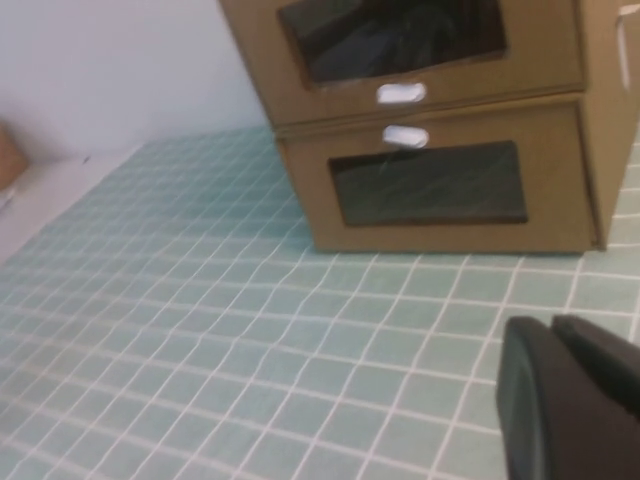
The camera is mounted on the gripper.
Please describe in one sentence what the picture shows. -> The picture shows a brown cabinet with dark panels and white handles standing on a pale green surface with a light grid pattern, with part of a dark gripper visible at the lower right.
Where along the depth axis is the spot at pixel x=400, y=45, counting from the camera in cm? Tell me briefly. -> Depth: 45.5 centimeters.
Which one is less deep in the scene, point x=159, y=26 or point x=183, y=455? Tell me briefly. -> Point x=183, y=455, it seems.
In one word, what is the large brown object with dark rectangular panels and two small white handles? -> Cabinet
